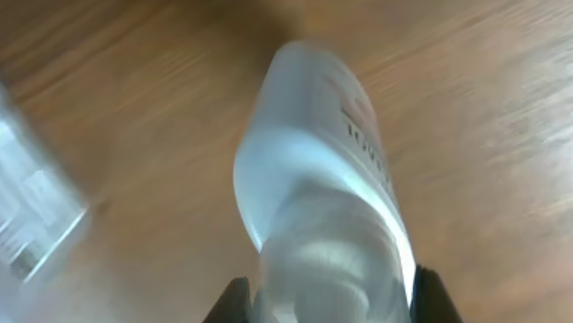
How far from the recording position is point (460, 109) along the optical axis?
0.23 metres

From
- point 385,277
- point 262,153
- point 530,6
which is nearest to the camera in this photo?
point 385,277

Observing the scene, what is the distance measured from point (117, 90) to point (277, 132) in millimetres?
164

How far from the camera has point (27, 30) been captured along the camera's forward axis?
9.68 inches

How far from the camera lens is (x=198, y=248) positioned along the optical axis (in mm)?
296

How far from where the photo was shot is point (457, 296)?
0.29 m

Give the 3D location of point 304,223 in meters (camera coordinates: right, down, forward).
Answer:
(0.004, 0.012, 0.100)

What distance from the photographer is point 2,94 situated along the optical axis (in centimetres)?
25.6

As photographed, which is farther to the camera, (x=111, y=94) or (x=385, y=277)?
(x=111, y=94)

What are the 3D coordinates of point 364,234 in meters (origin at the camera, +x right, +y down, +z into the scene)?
(0.016, 0.014, 0.097)

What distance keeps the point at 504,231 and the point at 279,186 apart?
0.19 metres

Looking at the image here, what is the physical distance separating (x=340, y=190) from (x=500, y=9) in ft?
0.50

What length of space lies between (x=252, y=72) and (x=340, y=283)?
0.17 meters

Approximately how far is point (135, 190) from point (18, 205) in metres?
0.06

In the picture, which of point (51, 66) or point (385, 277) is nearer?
point (385, 277)

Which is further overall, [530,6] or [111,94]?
[111,94]

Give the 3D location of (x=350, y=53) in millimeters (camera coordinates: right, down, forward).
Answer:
(31, -52, 229)

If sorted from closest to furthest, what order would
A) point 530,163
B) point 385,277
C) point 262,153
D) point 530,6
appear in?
point 385,277 < point 262,153 < point 530,6 < point 530,163

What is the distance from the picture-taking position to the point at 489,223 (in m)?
0.26

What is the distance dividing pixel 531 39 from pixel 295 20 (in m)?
0.11

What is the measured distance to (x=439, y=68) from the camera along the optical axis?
0.23 m

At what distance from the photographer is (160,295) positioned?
318 millimetres

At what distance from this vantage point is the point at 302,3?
0.22 m
